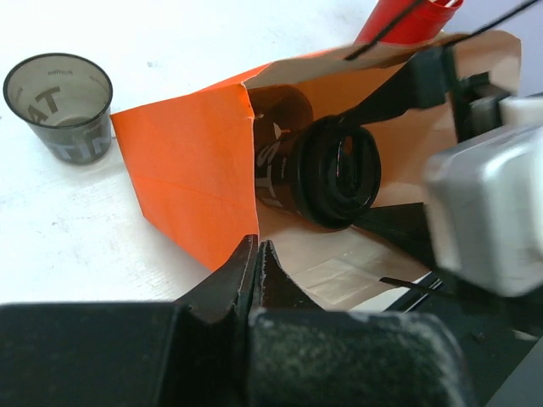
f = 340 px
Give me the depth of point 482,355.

42.2 centimetres.

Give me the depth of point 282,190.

26.0 centimetres.

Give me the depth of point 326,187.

24.3 centimetres.

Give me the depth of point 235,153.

13.8 centimetres.

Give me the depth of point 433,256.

19.5 centimetres.

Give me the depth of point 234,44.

51.9 centimetres.

